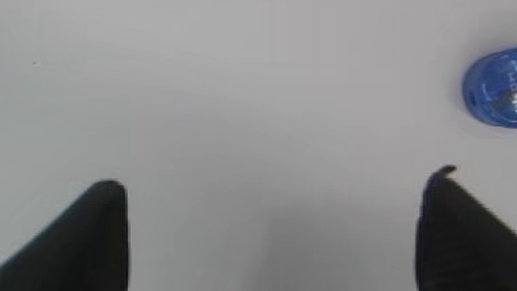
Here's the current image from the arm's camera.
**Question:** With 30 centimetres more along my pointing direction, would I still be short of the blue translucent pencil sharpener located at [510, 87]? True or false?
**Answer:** false

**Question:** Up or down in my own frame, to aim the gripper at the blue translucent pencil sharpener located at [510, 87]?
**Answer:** down

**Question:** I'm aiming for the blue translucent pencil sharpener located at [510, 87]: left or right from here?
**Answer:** right

